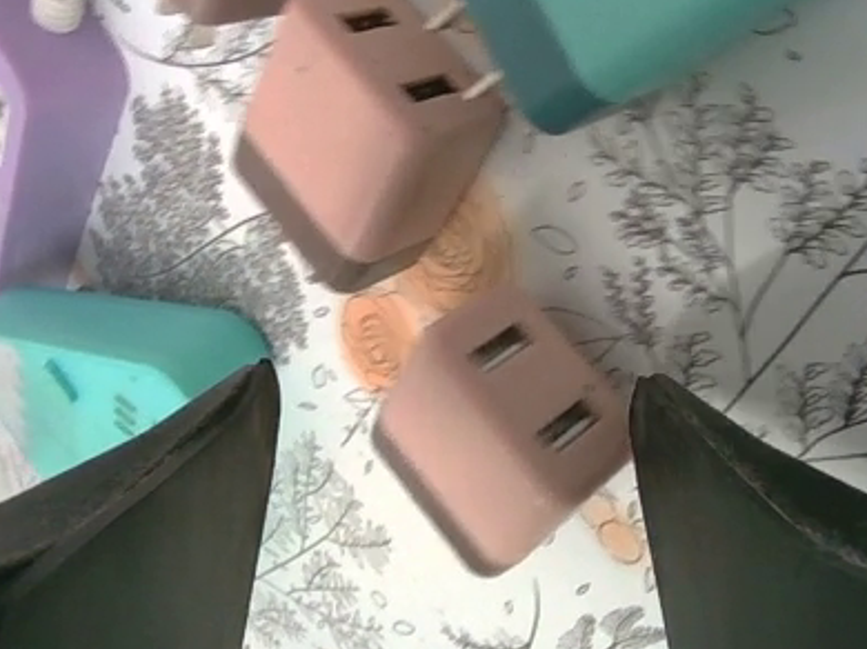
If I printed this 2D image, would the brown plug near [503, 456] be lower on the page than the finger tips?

Yes.

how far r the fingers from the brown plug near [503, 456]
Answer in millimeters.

14 mm.

